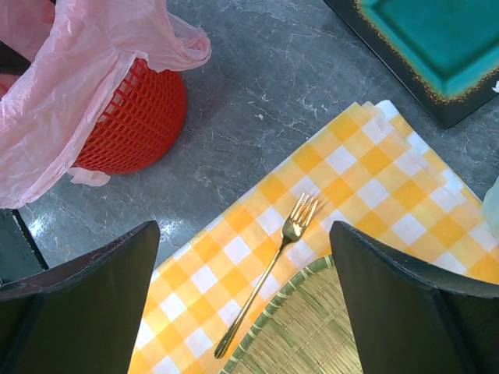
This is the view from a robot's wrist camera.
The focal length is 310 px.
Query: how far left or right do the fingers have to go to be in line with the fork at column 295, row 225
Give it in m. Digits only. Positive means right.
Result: 0.055
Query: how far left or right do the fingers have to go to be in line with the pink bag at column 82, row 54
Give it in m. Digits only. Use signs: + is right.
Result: -0.095
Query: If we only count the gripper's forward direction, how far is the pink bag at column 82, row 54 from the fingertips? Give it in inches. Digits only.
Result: 3.8
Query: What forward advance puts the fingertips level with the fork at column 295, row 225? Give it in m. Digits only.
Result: 0.109
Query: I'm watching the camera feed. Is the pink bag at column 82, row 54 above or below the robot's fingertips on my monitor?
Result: above
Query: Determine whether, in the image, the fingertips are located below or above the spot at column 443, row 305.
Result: above
